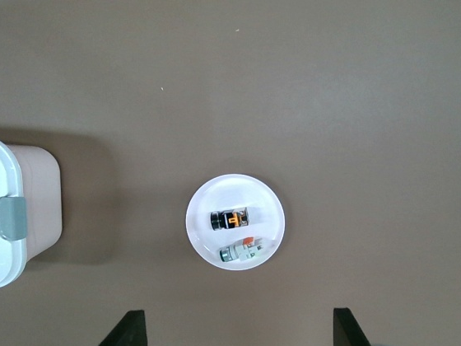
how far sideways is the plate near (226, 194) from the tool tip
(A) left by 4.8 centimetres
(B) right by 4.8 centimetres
(A)

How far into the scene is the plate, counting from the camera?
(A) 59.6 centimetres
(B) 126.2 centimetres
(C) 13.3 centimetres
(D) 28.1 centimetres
(A)

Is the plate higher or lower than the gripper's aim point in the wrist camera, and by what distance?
up by 1.9 centimetres

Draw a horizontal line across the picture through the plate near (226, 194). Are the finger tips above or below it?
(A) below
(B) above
(A)

